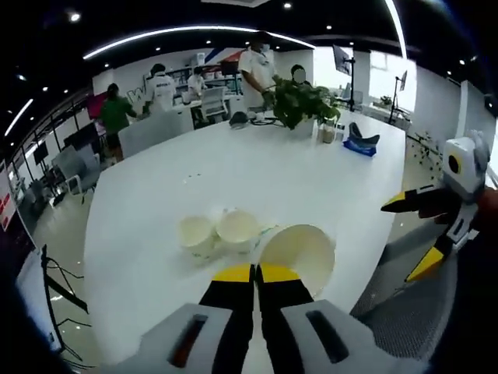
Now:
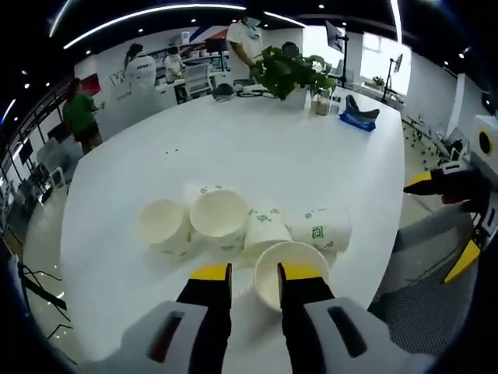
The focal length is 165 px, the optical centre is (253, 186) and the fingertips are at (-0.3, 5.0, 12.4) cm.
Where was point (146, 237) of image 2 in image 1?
[181, 242]
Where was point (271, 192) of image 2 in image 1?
[279, 213]
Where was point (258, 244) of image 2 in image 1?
[267, 250]
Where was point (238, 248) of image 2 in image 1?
[250, 253]
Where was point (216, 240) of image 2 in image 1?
[236, 245]
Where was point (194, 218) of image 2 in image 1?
[219, 230]
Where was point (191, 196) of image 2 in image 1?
[216, 214]
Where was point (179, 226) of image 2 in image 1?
[207, 236]
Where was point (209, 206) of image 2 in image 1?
[232, 222]
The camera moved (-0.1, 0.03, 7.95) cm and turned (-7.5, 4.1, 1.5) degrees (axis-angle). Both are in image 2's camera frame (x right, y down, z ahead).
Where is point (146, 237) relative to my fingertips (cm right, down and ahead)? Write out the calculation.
In image 1: (181, 242)
Lens distortion: too large to triangulate
Depth ≈ 17.2 cm
Right of the camera ≈ -13.7 cm
Down from the camera ≈ 6.5 cm
From the fingertips = (right, down, depth) - fingertips = (-13.7, 6.5, 17.2) - (-0.3, 5.0, 12.4) = (-13.4, 1.5, 4.8) cm
Between the fingers? no
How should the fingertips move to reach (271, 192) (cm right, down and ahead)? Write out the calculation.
In image 1: (279, 213)
Lens distortion: small
Corrected for the turn = (279, 213) rotated by (7.5, -4.1, -1.5) degrees = (267, 191)
Disparity in x = 267 - 271 = -4 px, too small to triangulate
Depth ≈ 33.3 cm
Right of the camera = (x - centre x) × depth / focal length = (271 - 253) × 33.3 / 165 = 3.6 cm
Down from the camera = (y - centre y) × depth / focal length = (192 - 186) × 33.3 / 165 = 1.2 cm
From the fingertips = (right, down, depth) - fingertips = (3.6, 1.2, 33.3) - (-0.3, 5.0, 12.4) = (3.9, -3.8, 20.9) cm
Between the fingers? no
